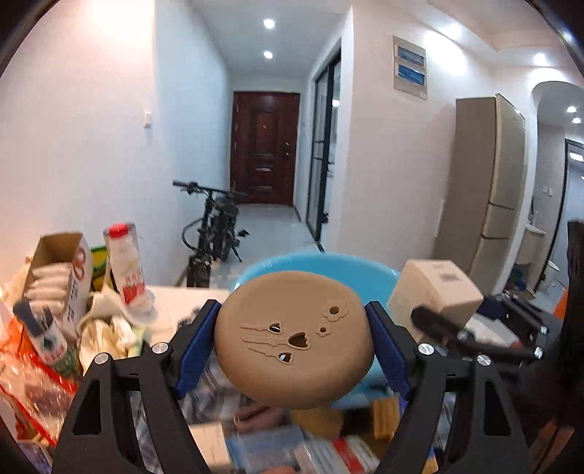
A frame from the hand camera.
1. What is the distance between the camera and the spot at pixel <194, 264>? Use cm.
around 126.8 centimeters
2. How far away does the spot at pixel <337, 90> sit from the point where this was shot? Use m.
around 1.952 meters
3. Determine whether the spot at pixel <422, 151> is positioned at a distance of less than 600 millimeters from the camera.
no
